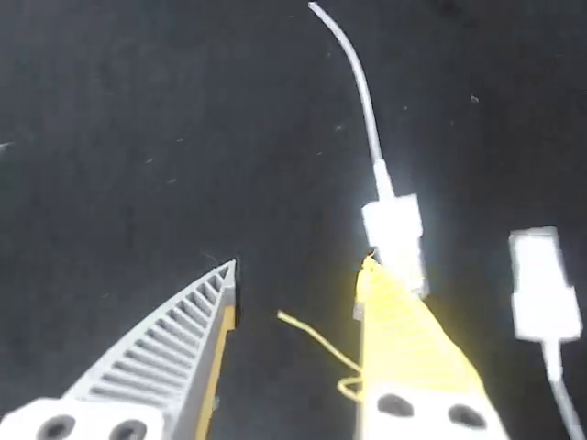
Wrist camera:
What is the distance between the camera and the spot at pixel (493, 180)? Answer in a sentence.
In camera coordinates, the spot at pixel (493, 180) has a depth of 0.181 metres.
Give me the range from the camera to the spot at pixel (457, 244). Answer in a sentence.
Measured from the camera, the spot at pixel (457, 244) is 0.179 metres away.
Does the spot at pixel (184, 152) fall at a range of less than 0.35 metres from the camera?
Yes
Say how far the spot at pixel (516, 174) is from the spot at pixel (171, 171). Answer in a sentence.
Taking depth into account, the spot at pixel (516, 174) and the spot at pixel (171, 171) are 0.152 metres apart.
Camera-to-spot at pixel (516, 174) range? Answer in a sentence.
The camera is separated from the spot at pixel (516, 174) by 0.181 metres.
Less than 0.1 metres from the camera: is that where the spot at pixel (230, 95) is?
No
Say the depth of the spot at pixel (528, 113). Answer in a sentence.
In camera coordinates, the spot at pixel (528, 113) has a depth of 0.184 metres.
